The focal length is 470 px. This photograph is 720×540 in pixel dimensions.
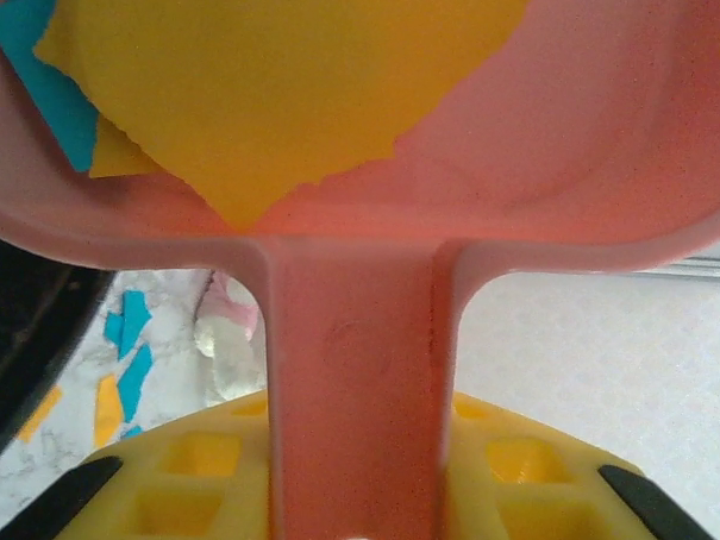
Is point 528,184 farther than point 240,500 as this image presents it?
Yes

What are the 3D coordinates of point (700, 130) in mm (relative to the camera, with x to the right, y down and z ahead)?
(55, -23, 75)

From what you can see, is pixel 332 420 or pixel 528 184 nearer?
pixel 332 420

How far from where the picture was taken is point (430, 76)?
8.6 centimetres

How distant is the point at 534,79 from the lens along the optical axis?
0.088 metres

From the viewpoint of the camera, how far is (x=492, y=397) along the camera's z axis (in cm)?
82.9

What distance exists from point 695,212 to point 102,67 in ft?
0.323

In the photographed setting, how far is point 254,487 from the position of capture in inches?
2.55

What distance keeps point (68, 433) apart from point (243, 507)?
1.667 ft

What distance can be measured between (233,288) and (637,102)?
0.711 meters

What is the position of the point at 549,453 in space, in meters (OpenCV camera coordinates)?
(0.029, 0.028, 0.072)

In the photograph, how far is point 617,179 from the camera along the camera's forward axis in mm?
85

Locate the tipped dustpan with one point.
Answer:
(595,138)

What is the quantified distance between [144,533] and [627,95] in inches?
4.28

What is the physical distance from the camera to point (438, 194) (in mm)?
92

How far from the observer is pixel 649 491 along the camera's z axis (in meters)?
0.063

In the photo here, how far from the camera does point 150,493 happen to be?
0.063m
